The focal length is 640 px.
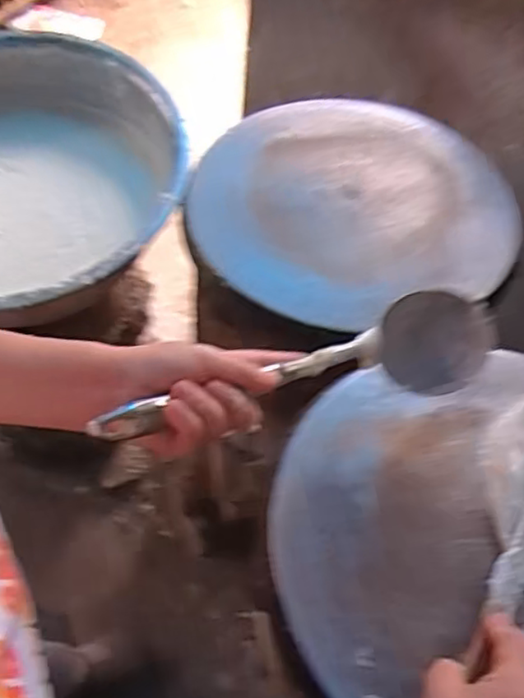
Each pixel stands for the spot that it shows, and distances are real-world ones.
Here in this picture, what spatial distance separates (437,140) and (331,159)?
0.498 ft

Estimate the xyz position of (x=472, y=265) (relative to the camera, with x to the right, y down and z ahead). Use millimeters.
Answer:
(230, -92, 724)

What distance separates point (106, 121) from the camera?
1166 millimetres

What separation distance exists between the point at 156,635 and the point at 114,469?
1.227 feet

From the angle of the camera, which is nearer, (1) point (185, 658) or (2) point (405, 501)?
(2) point (405, 501)

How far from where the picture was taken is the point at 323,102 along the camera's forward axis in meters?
0.88

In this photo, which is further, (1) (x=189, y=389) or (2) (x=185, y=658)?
(2) (x=185, y=658)

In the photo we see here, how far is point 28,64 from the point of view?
1143 millimetres

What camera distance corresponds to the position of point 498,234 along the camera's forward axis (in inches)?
29.86

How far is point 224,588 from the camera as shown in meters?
1.35

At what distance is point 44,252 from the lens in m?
0.97

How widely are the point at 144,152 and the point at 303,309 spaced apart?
25.01 inches

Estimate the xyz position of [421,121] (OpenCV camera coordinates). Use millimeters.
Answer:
(209, -302, 871)

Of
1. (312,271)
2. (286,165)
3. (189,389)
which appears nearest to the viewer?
(189,389)

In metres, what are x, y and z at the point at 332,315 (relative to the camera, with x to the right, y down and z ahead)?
(0.072, -0.034, 0.667)

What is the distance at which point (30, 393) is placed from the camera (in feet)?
1.32

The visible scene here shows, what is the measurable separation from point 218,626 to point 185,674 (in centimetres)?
11.2

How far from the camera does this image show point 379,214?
747 millimetres

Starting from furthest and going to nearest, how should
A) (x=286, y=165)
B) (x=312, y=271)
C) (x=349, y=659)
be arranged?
1. (x=286, y=165)
2. (x=312, y=271)
3. (x=349, y=659)

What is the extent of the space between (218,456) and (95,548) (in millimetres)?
580

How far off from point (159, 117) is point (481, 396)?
0.76m

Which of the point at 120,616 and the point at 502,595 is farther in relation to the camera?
the point at 120,616

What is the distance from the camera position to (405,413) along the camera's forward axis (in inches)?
23.27
